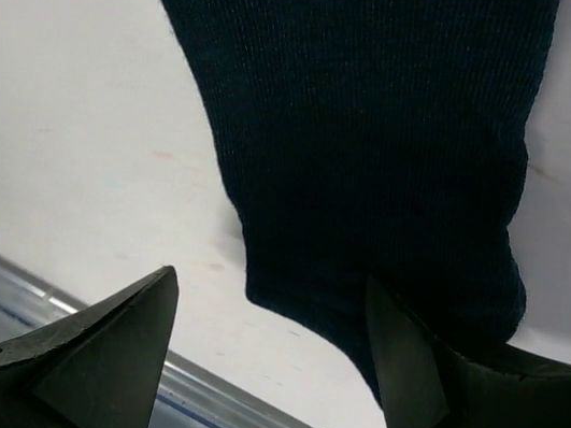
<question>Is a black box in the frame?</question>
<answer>No.</answer>
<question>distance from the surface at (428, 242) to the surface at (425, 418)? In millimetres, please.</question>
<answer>52 millimeters.</answer>
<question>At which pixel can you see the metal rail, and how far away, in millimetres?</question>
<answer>(255, 426), 288 millimeters</answer>
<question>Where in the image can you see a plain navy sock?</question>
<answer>(373, 130)</answer>
